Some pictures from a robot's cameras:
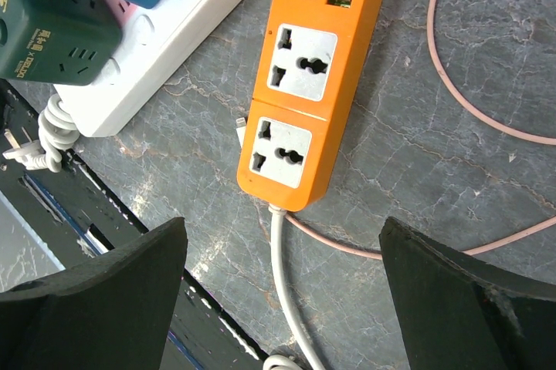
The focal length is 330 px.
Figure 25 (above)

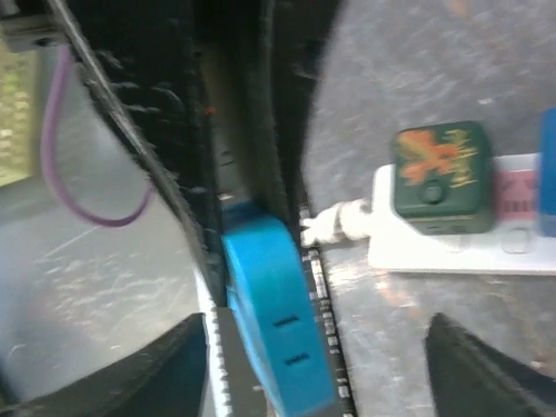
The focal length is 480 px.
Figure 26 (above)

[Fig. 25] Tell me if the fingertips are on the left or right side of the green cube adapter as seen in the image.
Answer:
Right.
